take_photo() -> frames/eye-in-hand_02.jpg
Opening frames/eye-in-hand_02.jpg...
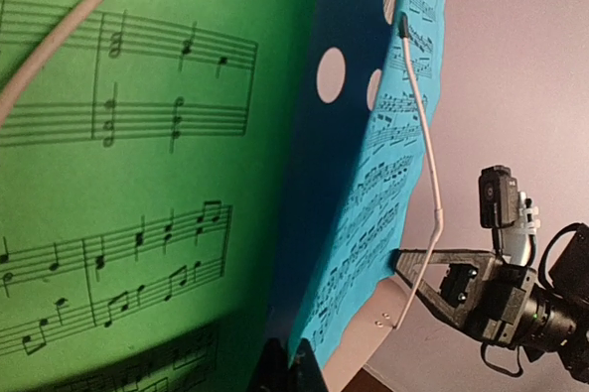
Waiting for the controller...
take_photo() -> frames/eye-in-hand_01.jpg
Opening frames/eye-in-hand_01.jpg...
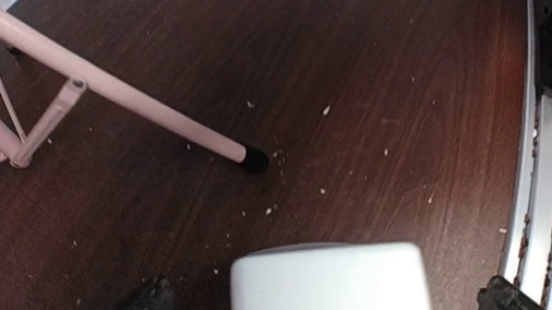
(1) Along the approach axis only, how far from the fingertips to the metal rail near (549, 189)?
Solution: About 0.172 meters
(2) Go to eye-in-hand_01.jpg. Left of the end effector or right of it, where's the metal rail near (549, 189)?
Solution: Right
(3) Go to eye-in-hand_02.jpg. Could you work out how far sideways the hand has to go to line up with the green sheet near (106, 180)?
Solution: Left 0.035 meters
